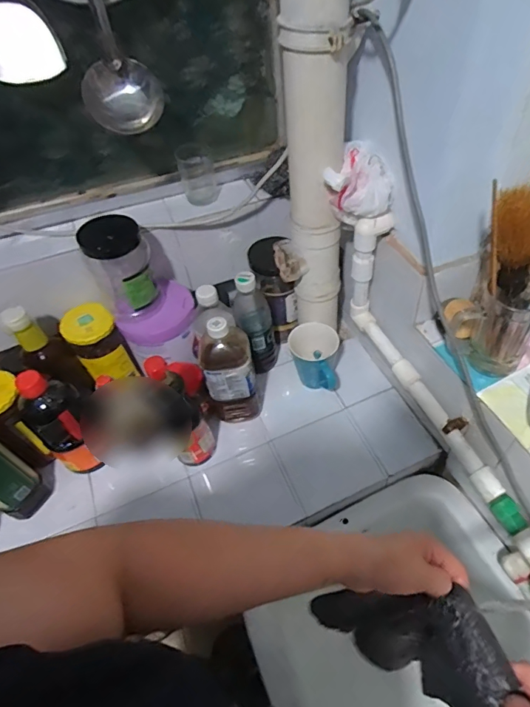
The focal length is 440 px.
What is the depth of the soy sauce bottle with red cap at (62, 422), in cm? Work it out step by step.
Opposite edges: (35, 371), (73, 471)
Real span ≈ 16.5 cm
Span in the image = √((73 - 35)² + (471 - 371)²) = 107 px
Depth = focal length × real span / span in the image = 440 × 16.5 / 107 = 67.9 cm
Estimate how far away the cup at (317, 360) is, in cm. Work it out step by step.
Opposite edges: (314, 322), (314, 389)
Real span ≈ 12.1 cm
Span in the image = 389 - 322 = 67 px
Depth = focal length × real span / span in the image = 440 × 12.1 / 67 = 79.5 cm
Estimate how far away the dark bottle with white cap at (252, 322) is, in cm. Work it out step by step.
Opposite edges: (236, 274), (273, 366)
Real span ≈ 17.9 cm
Span in the image = √((273 - 236)² + (366 - 274)²) = 99 px
Depth = focal length × real span / span in the image = 440 × 17.9 / 99 = 79.6 cm
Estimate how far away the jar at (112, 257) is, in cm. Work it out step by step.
Opposite edges: (97, 216), (145, 308)
Real span ≈ 16.0 cm
Span in the image = √((145 - 97)² + (308 - 216)²) = 104 px
Depth = focal length × real span / span in the image = 440 × 16.0 / 104 = 67.7 cm
